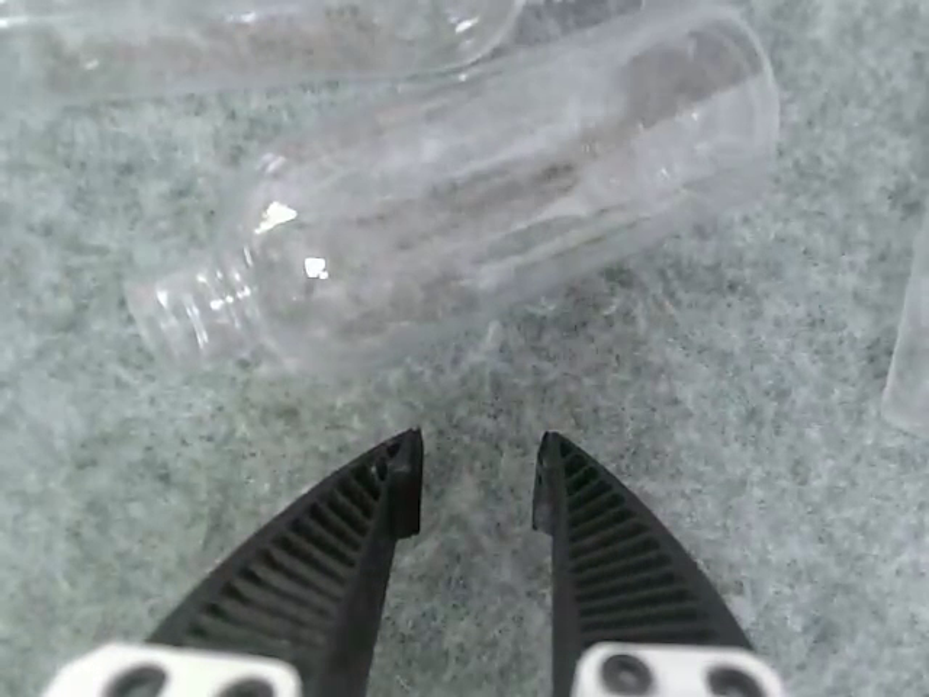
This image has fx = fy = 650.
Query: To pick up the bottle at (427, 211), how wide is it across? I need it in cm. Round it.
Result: 5
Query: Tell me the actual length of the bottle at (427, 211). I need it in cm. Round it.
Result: 15
